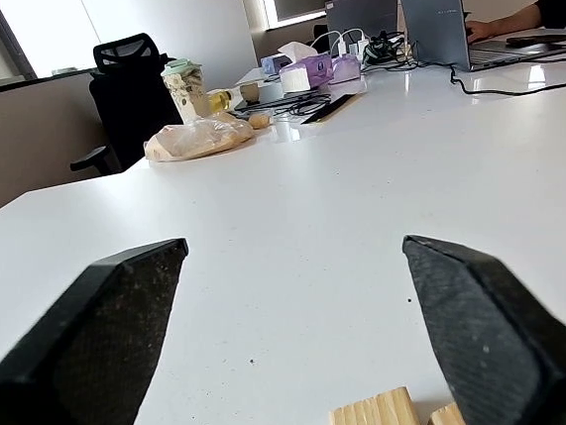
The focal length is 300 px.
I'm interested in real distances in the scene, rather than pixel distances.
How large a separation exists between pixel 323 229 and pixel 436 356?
0.744 feet

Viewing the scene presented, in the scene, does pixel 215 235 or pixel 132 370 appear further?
pixel 215 235

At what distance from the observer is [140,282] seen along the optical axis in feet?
0.236

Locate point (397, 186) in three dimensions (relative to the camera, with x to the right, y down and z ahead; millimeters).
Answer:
(135, -30, 354)

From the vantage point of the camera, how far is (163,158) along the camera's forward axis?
63.4 centimetres

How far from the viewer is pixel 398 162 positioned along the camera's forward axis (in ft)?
1.339

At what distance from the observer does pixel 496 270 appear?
2.46 inches

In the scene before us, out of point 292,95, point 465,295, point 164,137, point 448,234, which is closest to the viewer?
point 465,295

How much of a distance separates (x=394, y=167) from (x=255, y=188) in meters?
0.190

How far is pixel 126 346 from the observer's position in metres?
0.064

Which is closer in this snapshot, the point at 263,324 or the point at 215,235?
the point at 263,324

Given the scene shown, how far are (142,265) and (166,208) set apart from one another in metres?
0.373

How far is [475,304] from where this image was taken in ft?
0.199

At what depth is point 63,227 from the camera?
433 mm

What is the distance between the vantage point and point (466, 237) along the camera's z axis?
0.253m

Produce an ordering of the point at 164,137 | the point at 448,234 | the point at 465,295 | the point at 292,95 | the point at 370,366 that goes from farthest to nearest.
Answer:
1. the point at 292,95
2. the point at 164,137
3. the point at 448,234
4. the point at 370,366
5. the point at 465,295

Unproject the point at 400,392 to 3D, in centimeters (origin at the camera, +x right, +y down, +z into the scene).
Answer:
(5.4, 8.3, 13.4)

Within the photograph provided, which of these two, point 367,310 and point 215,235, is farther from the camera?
point 215,235

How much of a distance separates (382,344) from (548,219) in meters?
0.193

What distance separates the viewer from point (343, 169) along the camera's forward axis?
16.83 inches

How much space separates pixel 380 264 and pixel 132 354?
0.211 m

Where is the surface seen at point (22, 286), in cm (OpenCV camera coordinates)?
(-27.4, 7.8, 31.3)

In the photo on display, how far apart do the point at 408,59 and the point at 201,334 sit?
1.115 meters
